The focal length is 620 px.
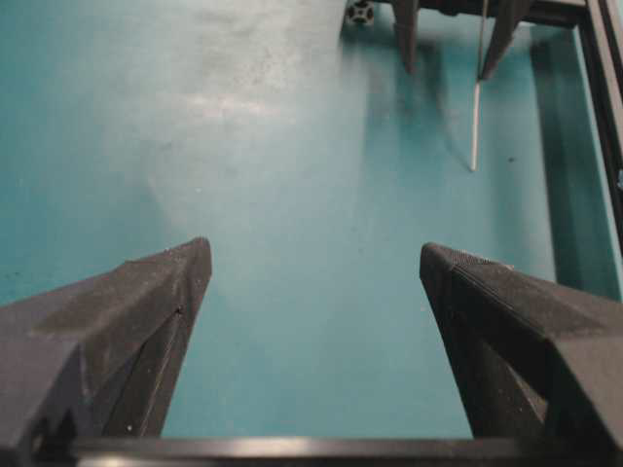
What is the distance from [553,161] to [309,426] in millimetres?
218

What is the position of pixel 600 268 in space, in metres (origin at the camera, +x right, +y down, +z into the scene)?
(0.157, 0.021, 0.324)

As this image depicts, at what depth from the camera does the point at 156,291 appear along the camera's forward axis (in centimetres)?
12.5

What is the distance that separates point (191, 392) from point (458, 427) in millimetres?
118

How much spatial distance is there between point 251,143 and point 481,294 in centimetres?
26.7

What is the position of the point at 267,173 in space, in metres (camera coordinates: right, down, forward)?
(-0.019, -0.031, 0.355)

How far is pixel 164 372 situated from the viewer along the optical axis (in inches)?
5.10

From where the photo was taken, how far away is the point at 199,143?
0.37m

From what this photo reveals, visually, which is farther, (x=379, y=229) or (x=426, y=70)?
(x=426, y=70)

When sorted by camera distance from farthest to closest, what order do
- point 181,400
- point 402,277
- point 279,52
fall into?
point 279,52 > point 402,277 > point 181,400

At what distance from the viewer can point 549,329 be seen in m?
0.10

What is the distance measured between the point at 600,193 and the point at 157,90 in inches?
10.80

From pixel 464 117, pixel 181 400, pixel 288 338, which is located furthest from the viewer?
pixel 464 117

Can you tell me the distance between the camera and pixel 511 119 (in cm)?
39.0

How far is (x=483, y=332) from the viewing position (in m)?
0.12

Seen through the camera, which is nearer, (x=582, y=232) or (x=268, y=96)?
(x=582, y=232)

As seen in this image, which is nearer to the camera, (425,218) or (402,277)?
(402,277)

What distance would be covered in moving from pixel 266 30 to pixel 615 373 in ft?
1.28

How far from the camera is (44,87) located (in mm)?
393

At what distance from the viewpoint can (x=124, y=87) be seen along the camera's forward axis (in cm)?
39.5

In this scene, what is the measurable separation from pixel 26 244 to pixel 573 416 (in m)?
0.29

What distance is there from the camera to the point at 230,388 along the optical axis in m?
0.28

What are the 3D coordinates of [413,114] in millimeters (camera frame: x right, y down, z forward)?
(71, -72, 389)
